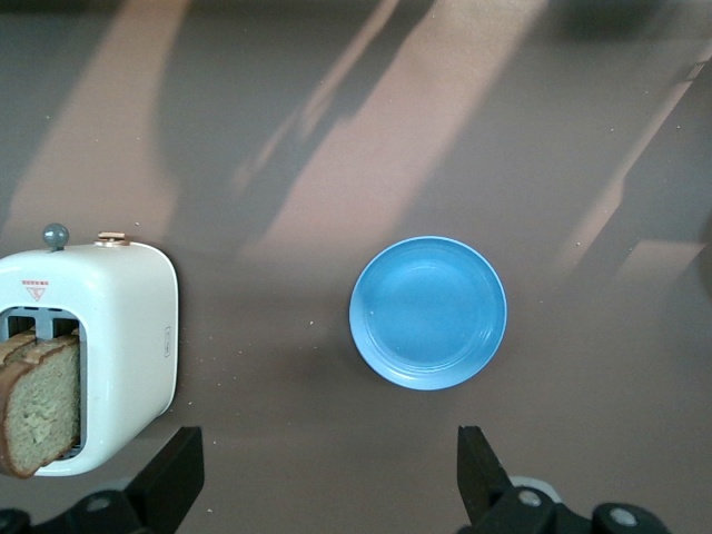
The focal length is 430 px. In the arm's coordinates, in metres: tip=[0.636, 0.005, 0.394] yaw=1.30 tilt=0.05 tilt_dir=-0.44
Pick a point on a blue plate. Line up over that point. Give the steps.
Blue plate: pixel (428, 300)
Going straight down, the gripper lands at: (354, 276)
Offset right in the picture ≈ 0.096 m
Offset up in the picture ≈ -0.032 m
Picture right, in the arm's axes = (cos(yaw), sin(yaw)) = (cos(1.30), sin(1.30)) = (0.267, 0.964)
Picture up, in the arm's axes = (-sin(yaw), cos(yaw)) = (-0.964, 0.267)
Move = offset right × picture right + offset up × picture up = 0.096 × (0.267, 0.964) + (-0.032) × (-0.964, 0.267) = (0.056, 0.084) m
Target = tip + move = (0.636, 0.005) + (0.056, 0.084) = (0.692, 0.089) m
Distance to move = √(0.056² + 0.084²) = 0.101 m
Lined up already (within 0.02 m)? 0.101 ≥ 0.02, so no
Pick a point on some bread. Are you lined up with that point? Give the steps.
Bread: pixel (38, 372)
Going straight down, the gripper lands at: (354, 276)
Offset right in the picture ≈ -0.271 m
Offset up in the picture ≈ -0.049 m
Picture right, in the arm's axes = (cos(yaw), sin(yaw)) = (cos(1.30), sin(1.30)) = (0.267, 0.964)
Picture up, in the arm's axes = (-sin(yaw), cos(yaw)) = (-0.964, 0.267)
Move = offset right × picture right + offset up × picture up = -0.271 × (0.267, 0.964) + (-0.049) × (-0.964, 0.267) = (-0.025, -0.274) m
Target = tip + move = (0.636, 0.005) + (-0.025, -0.274) = (0.611, -0.269) m
Distance to move = √((-0.025)² + (-0.274)²) = 0.275 m
Lined up (within 0.02 m)? 0.275 ≥ 0.02, so no
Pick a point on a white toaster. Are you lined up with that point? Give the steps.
White toaster: pixel (109, 288)
Going straight down, the gripper lands at: (354, 276)
Offset right in the picture ≈ -0.233 m
Offset up in the picture ≈ 0.014 m (as if seen from straight overhead; perspective puts the point's pixel below the landing spot)
Picture right, in the arm's axes = (cos(yaw), sin(yaw)) = (cos(1.30), sin(1.30)) = (0.267, 0.964)
Picture up, in the arm's axes = (-sin(yaw), cos(yaw)) = (-0.964, 0.267)
Move = offset right × picture right + offset up × picture up = -0.233 × (0.267, 0.964) + 0.014 × (-0.964, 0.267) = (-0.076, -0.221) m
Target = tip + move = (0.636, 0.005) + (-0.076, -0.221) = (0.560, -0.216) m
Distance to move = √((-0.076)² + (-0.221)²) = 0.234 m
Lined up (within 0.02 m)? 0.234 ≥ 0.02, so no
